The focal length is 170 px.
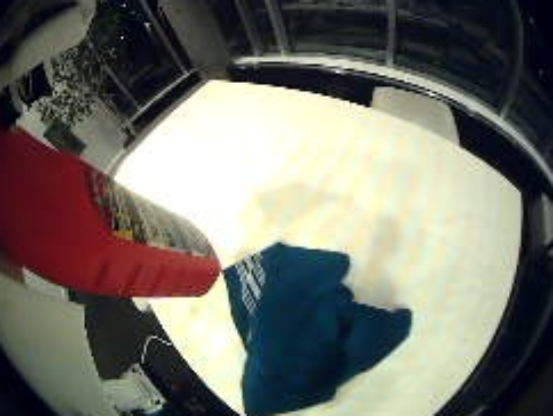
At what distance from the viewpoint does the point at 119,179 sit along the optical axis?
2.411 ft

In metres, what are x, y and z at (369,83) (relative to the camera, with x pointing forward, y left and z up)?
(1.383, -1.002, 1.268)

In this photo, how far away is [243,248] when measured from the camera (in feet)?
1.375

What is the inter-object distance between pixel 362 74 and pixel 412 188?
157.5cm

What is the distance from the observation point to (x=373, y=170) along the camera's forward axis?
1.366 ft

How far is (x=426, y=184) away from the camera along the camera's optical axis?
36.8cm

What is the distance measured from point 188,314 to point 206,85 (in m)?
1.263

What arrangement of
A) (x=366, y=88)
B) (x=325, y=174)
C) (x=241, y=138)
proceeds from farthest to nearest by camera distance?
1. (x=366, y=88)
2. (x=241, y=138)
3. (x=325, y=174)

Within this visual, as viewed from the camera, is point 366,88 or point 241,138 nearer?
point 241,138

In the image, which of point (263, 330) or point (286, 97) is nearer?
point (263, 330)

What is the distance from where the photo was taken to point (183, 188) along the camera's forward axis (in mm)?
563

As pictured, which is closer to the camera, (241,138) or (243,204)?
(243,204)

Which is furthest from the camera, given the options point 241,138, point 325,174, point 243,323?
point 241,138

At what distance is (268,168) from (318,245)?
0.265 m

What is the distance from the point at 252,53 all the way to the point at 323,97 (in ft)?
7.888

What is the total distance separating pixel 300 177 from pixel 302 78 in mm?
1955

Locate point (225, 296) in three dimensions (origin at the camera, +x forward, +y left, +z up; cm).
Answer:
(38.4, 12.0, -21.3)

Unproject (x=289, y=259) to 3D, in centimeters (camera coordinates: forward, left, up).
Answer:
(35.0, -2.6, -10.5)

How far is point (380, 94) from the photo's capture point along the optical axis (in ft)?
3.086

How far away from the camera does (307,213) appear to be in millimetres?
414

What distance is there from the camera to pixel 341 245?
36.6 cm

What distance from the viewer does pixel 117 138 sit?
1.985 metres

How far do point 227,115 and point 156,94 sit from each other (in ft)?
10.404
